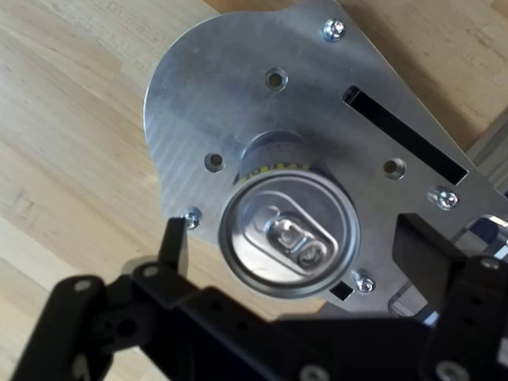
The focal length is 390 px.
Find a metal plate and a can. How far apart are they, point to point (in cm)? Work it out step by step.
Metal plate: at (212, 106), depth: about 26.3 cm
Can: at (288, 221), depth: about 19.0 cm
Difference in the image plane: about 8.2 cm
Depth difference = 26.3 - 19.0 = 7.3 cm
Distance = sqrt(difference in the image plane^2 + depth difference^2) = sqrt(8.2^2 + 7.3^2) = 11.0 cm
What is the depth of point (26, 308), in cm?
34.8
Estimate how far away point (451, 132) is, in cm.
26.9
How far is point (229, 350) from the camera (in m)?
0.081
